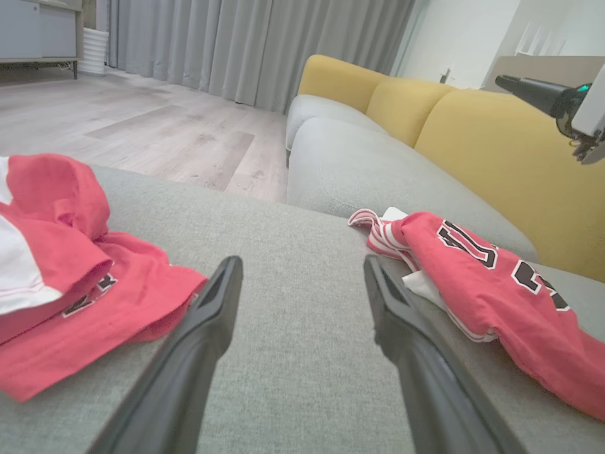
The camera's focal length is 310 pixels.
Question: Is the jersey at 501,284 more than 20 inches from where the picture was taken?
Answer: Nope

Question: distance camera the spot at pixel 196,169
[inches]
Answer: Approx. 56.2 inches

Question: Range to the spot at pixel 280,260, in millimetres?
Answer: Approx. 287 millimetres

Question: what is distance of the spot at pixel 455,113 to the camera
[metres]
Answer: Approx. 1.333 metres

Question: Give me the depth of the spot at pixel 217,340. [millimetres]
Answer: Approx. 77 millimetres

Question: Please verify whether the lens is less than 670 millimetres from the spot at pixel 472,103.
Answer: Nope

